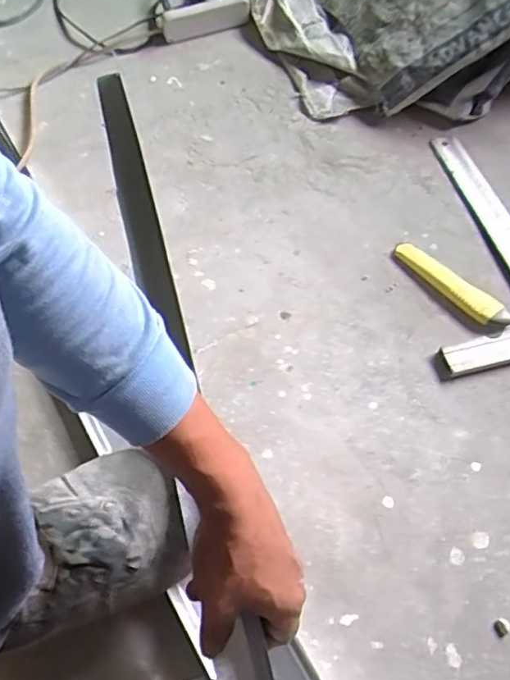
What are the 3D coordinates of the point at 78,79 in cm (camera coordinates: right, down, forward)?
(-27.3, -40.2, 84.7)

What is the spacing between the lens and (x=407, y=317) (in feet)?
2.098

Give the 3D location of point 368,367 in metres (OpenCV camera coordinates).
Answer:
(0.125, 0.031, 0.608)

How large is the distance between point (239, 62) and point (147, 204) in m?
0.437

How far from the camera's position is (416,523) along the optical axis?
0.526 metres

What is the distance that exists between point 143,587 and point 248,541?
0.467 feet

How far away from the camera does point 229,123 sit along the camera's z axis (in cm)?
81.1

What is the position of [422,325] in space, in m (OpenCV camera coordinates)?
(0.193, -0.017, 0.634)

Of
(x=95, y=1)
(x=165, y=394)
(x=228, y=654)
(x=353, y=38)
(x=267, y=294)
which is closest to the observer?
(x=165, y=394)

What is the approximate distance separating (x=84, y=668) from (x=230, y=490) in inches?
9.91

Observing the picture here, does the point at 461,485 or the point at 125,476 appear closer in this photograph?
the point at 125,476

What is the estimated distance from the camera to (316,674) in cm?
46.7

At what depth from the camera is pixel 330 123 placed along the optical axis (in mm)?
810

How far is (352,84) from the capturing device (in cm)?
82.6

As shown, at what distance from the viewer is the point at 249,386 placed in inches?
23.51

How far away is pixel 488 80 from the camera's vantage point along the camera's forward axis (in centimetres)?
77.7

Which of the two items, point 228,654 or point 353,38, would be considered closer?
point 228,654

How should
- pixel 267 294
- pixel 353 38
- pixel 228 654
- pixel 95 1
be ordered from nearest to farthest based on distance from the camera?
1. pixel 228 654
2. pixel 267 294
3. pixel 353 38
4. pixel 95 1

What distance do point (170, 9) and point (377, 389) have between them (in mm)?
743

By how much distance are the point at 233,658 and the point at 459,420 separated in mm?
327

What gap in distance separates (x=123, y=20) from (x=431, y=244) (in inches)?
25.88

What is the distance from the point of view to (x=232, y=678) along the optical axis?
39.3 centimetres

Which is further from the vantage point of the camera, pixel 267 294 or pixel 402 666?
pixel 267 294
